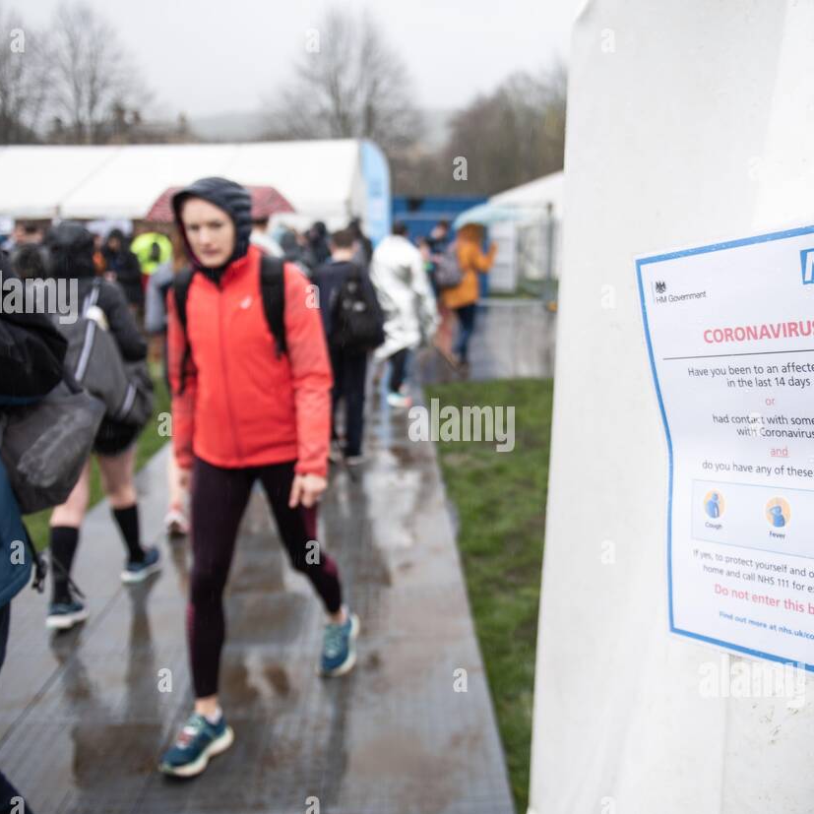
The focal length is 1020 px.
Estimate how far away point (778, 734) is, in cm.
128.0
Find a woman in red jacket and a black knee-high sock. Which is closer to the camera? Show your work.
Woman in red jacket: pixel (247, 433), depth ≈ 267.7 cm
Black knee-high sock: pixel (63, 558), depth ≈ 341.5 cm
Comparison: 267.7 < 341.5
Closer: woman in red jacket
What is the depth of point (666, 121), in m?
1.394
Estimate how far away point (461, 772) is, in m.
2.693
